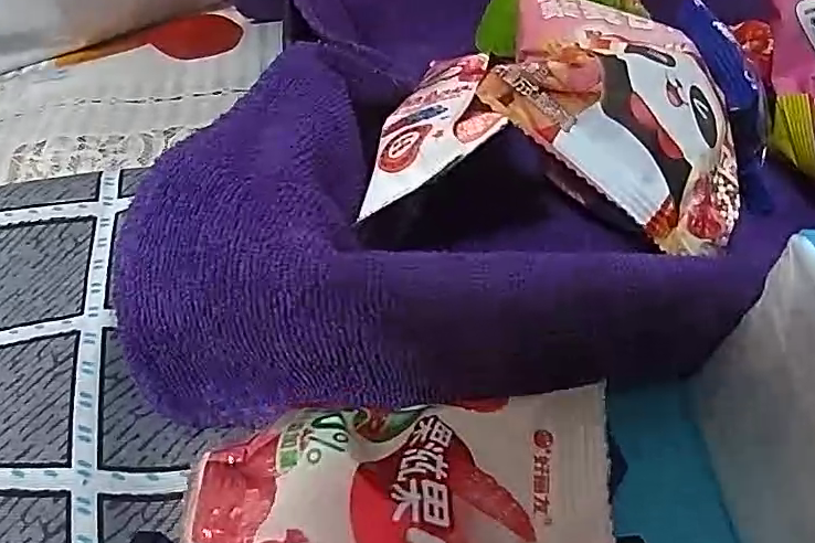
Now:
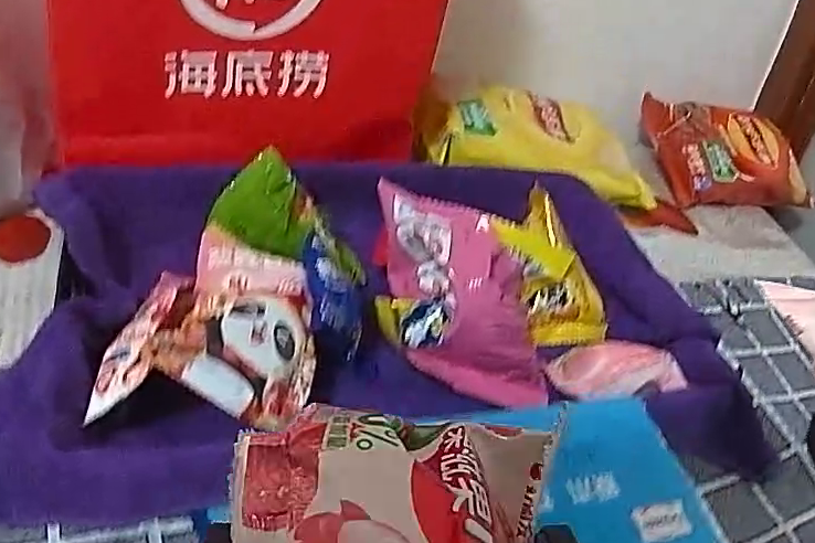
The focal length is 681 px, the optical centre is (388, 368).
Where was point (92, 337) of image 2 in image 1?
[357, 103]
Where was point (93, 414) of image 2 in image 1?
[379, 202]
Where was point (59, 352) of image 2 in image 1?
[310, 102]
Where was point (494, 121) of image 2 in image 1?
out of view
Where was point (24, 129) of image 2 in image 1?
out of view
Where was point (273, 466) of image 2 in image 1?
moved
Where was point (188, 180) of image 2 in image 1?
out of view
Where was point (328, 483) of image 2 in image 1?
moved
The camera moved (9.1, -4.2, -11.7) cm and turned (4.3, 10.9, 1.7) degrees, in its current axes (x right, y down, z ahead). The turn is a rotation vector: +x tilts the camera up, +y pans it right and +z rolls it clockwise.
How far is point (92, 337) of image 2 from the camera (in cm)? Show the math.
Match in image 1: (357, 103)
Lens distortion: too large to triangulate
Depth by eye ≈ 28.1 cm
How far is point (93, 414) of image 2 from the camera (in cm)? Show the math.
Match in image 1: (379, 202)
Lens distortion: too large to triangulate
Depth by eye ≈ 25.4 cm
